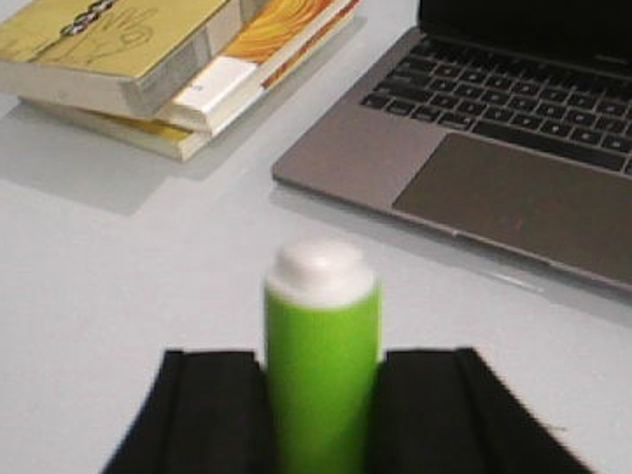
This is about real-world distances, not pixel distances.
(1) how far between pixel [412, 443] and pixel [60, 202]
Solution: The straight-line distance between pixel [412, 443] and pixel [60, 202] is 0.47 m.
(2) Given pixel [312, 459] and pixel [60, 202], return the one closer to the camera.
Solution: In the comparison between pixel [312, 459] and pixel [60, 202], the closer to the camera is pixel [312, 459].
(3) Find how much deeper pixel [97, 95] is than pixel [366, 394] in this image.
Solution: The range offset of pixel [97, 95] beyond pixel [366, 394] is 0.41 m.
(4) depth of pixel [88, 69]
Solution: The depth of pixel [88, 69] is 0.52 m.
